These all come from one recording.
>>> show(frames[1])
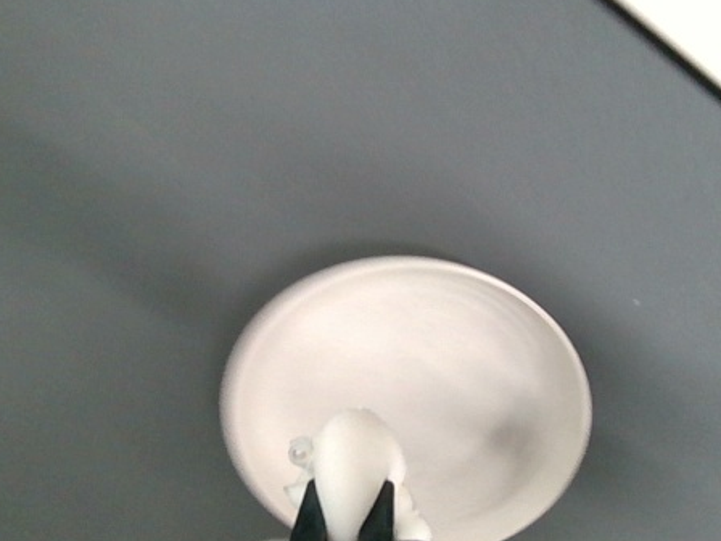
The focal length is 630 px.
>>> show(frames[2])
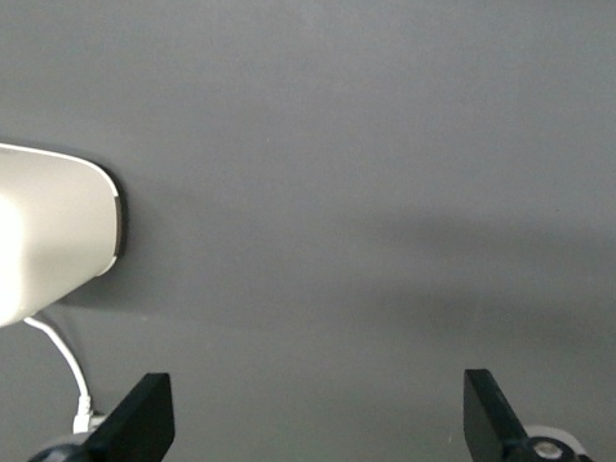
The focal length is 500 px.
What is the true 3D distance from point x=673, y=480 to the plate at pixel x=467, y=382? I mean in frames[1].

That's roughly 6.0 inches.

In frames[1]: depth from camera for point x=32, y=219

13.4 inches from the camera.

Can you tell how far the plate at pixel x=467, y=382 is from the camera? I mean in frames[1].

It's 13.8 inches away.

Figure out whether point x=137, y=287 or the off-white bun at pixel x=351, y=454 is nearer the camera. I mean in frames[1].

The closer one is the off-white bun at pixel x=351, y=454.

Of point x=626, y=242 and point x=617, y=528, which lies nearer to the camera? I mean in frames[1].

Point x=626, y=242 is nearer.

